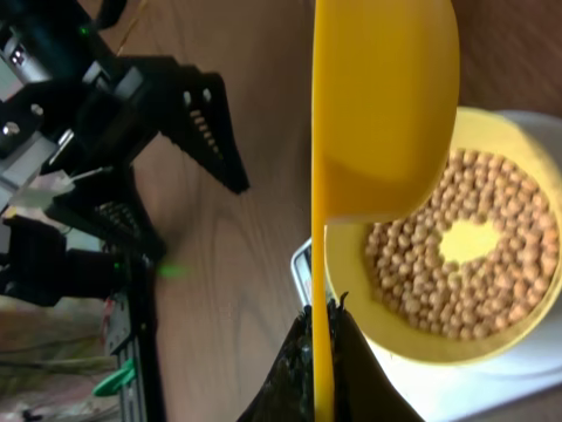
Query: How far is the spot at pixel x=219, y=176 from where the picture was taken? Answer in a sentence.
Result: Looking through the camera, the spot at pixel x=219, y=176 is about 23.2 cm away.
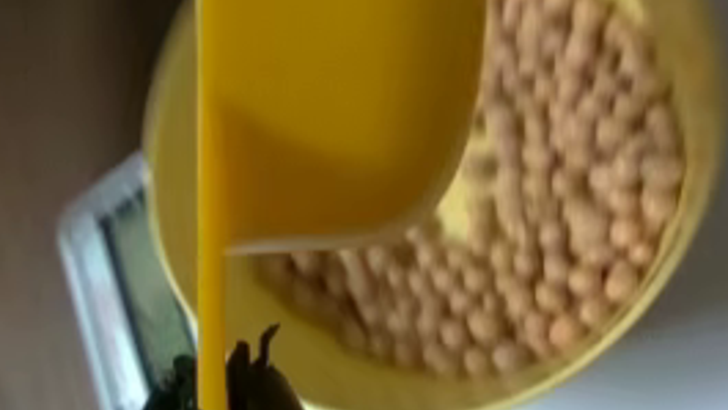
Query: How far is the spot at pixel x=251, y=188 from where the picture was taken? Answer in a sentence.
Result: Looking through the camera, the spot at pixel x=251, y=188 is about 9.8 cm away.
